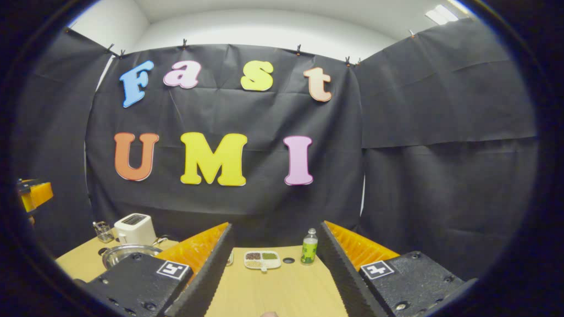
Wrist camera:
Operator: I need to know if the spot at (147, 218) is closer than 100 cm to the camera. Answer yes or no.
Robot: Yes.
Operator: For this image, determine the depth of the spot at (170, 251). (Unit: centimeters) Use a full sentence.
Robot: In camera coordinates, the spot at (170, 251) has a depth of 8.1 cm.
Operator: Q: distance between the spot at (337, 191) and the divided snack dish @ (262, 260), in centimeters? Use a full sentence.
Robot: The spot at (337, 191) and the divided snack dish @ (262, 260) sit about 67.7 cm from each other.
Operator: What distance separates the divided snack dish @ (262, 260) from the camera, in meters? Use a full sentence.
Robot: The range from the camera to the divided snack dish @ (262, 260) is 0.665 m.
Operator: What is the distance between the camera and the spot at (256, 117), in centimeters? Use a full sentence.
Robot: From where the picture was taken, the spot at (256, 117) is about 98.5 cm away.
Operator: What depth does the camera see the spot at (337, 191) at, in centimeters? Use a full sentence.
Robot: From the lens, the spot at (337, 191) is about 110.2 cm away.
